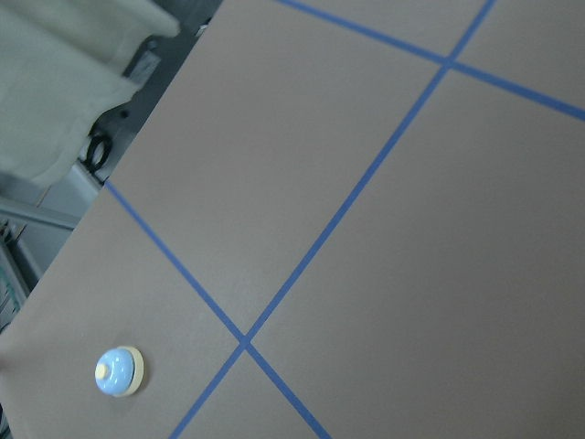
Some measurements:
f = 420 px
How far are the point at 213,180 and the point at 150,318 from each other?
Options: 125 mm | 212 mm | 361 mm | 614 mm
212 mm

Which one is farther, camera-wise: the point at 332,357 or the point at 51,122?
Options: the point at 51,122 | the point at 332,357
the point at 51,122

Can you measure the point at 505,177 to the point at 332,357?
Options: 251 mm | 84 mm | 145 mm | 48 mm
251 mm

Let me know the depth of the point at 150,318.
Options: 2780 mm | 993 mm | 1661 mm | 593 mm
593 mm

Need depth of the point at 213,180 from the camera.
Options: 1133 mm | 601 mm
601 mm

